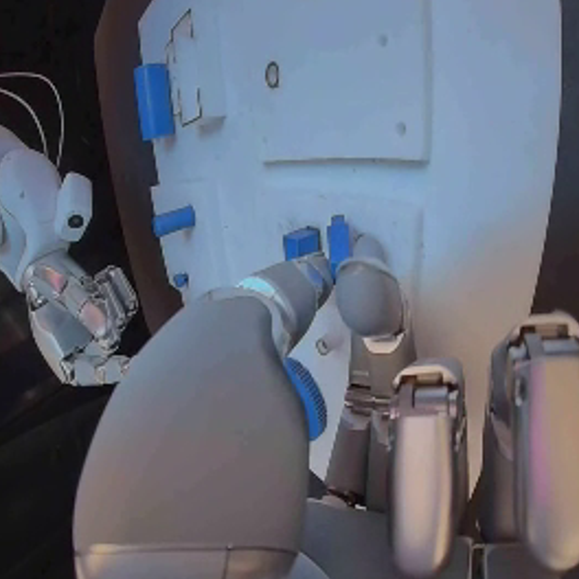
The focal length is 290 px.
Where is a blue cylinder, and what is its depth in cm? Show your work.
Pixel: (152, 97)
Endpoints: (150, 63), (157, 140)
Apparent span = sqrt((157 - 150)**2 + (140 - 63)**2) = 77 px
Actual span ~ 6.3 cm
Depth = focal length * actual span / apparent span = 290 * 6.3 / 77 = 23.7 cm
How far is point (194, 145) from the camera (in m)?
0.236
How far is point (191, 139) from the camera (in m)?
0.236
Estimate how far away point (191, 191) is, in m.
0.246
